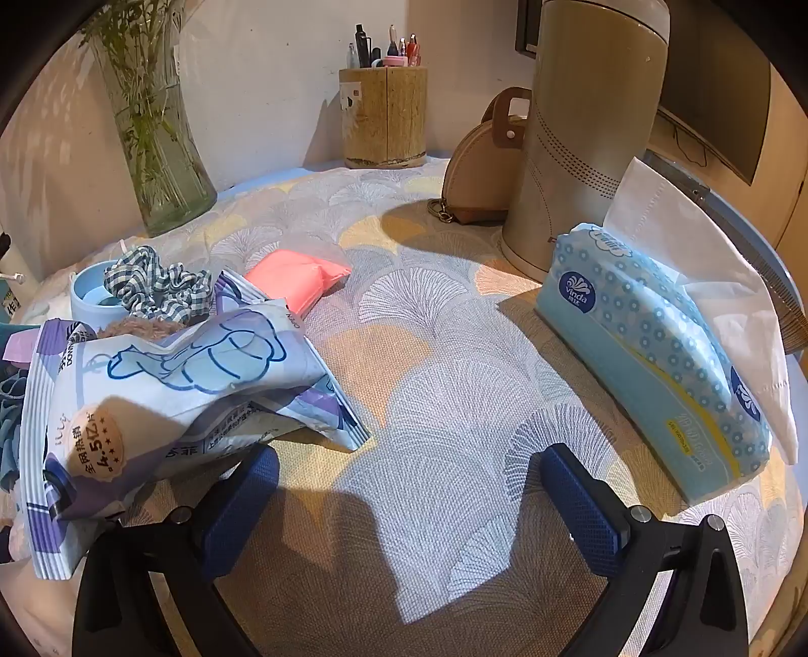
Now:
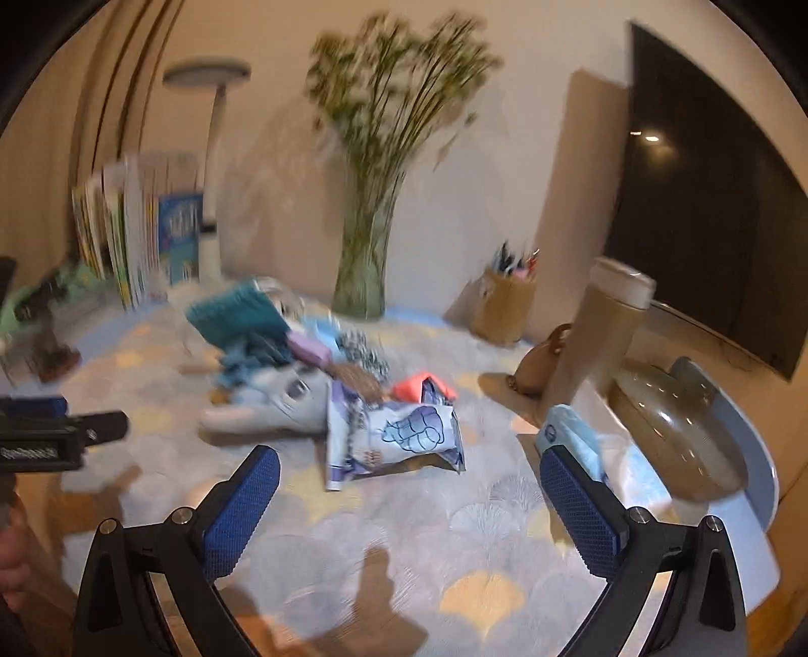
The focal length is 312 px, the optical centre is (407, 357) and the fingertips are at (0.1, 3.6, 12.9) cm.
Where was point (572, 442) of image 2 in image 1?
[644, 304]
